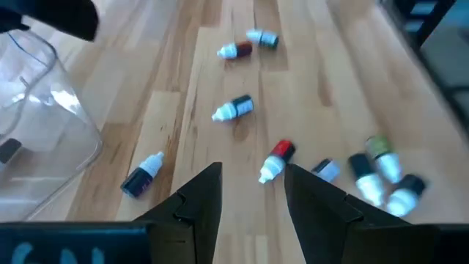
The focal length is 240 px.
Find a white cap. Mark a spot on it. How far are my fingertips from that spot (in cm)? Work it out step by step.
Where the fingertips would meet: at (258, 175), depth ≈ 11.0 cm
White cap: at (152, 163), depth ≈ 22.3 cm
Forward = object depth - fingertip depth = 22.3 - 11.0 = 11.3 cm
Right of the fingertips ≈ -8.9 cm
Down from the fingertips ≈ 0.9 cm
Straight-line distance = √(forward² + right² + down²) = √(11.3² + (-8.9)² + 0.9²) = 14.4 cm
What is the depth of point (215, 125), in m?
0.268
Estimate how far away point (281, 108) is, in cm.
28.3
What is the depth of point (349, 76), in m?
0.317
